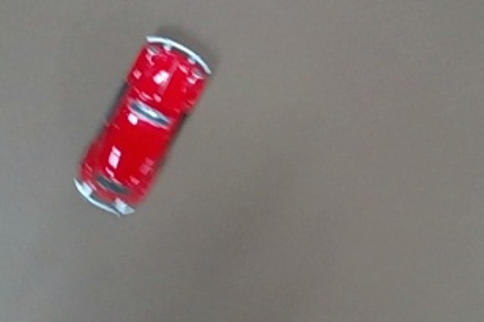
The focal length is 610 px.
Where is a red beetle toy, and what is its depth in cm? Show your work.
Position in the image: (169, 74)
Edge pixels: (99, 207), (185, 45)
Size in the image = sqrt((185 - 99)^2 + (207 - 45)^2) = 183 px
Actual size: about 12.2 cm
Distance from the camera = focal length * actual size / size in the image = 610 * 12.2 / 183 = 40.7 cm
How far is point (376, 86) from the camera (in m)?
0.404
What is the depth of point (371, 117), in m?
0.409
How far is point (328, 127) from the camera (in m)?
0.409
